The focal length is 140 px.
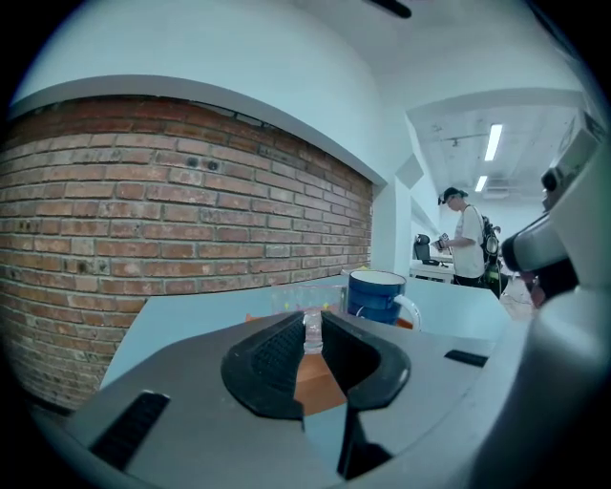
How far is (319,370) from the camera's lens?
116 mm

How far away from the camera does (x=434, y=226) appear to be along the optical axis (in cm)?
280.6

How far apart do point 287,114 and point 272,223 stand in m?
0.422

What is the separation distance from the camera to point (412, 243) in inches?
74.77

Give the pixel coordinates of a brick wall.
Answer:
(143, 229)

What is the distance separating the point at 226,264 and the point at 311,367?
449 millimetres

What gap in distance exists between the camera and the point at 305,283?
647mm

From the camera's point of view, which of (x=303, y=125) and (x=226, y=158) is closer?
(x=226, y=158)

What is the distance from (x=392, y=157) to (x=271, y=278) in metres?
1.152

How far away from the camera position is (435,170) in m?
2.849

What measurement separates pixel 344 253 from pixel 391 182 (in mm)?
645

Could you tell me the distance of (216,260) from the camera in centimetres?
43.7

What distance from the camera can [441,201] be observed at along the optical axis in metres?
3.907

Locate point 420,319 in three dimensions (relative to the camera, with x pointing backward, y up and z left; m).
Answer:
(-0.116, -0.078, -0.115)

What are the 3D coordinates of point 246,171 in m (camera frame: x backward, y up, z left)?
(-0.483, 0.268, 0.231)

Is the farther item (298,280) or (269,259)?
(298,280)

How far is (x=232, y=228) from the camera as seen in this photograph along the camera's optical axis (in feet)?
1.534

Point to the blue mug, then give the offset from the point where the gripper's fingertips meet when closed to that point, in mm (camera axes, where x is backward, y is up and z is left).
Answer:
(375, 296), offset (-38, -6, -67)

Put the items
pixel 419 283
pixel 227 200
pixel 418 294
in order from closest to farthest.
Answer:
pixel 227 200 → pixel 418 294 → pixel 419 283
